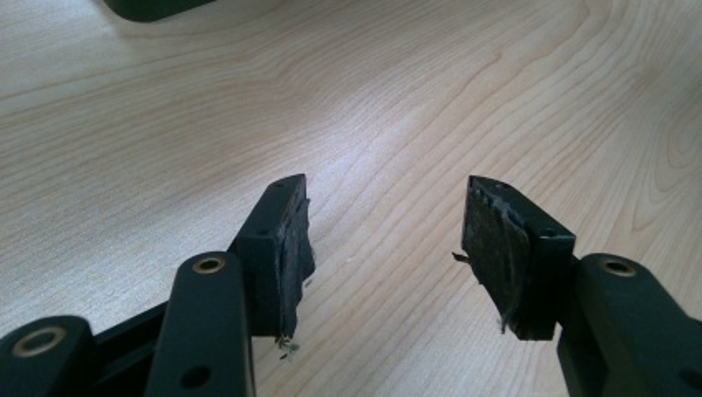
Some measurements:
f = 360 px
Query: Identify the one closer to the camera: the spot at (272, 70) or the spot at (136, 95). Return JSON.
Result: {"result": "spot at (136, 95)"}
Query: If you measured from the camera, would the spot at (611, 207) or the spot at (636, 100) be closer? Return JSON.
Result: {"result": "spot at (611, 207)"}
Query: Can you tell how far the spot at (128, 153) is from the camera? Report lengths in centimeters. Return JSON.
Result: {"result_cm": 12.9}
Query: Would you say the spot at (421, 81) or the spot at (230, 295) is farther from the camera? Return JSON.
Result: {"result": "spot at (421, 81)"}
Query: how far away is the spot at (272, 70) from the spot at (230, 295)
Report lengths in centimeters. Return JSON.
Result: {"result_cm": 12.7}
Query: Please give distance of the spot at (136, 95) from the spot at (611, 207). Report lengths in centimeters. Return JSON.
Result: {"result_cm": 24.7}
